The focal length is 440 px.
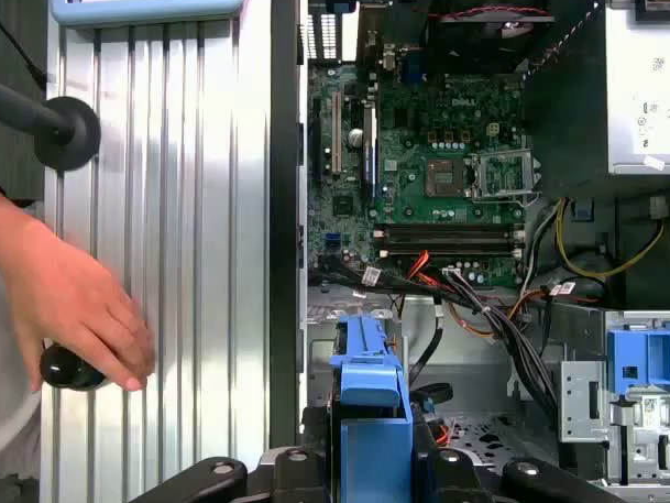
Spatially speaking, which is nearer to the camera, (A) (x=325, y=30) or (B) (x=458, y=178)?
(A) (x=325, y=30)

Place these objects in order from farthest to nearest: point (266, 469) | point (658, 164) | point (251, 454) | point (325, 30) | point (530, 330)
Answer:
point (251, 454) > point (530, 330) > point (325, 30) > point (658, 164) > point (266, 469)

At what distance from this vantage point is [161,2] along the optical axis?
0.470 m

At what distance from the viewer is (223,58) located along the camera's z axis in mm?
495

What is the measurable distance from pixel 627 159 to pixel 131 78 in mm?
503

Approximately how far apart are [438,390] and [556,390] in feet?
0.352

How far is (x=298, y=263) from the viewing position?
0.320m

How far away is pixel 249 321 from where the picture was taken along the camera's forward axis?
0.485 meters

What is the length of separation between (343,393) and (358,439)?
14mm

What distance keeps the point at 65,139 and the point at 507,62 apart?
18.53 inches

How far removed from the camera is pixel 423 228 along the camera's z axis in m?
0.465

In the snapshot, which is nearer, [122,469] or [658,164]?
[658,164]

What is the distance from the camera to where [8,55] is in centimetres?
130.8

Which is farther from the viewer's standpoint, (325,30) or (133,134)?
(133,134)

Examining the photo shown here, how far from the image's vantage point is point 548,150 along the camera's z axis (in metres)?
0.429

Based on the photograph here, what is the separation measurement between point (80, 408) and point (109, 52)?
1.332 feet

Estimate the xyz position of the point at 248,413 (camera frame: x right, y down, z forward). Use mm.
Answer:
(-97, 180, 483)

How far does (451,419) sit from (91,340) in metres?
0.385

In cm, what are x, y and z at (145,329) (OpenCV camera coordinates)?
(-21.0, 8.7, 48.4)

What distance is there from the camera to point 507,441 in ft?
1.388

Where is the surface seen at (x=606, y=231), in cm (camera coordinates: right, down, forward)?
(30.1, -2.2, 47.8)

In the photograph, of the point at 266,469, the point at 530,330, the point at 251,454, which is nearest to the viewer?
the point at 266,469

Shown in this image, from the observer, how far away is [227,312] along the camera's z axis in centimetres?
48.6
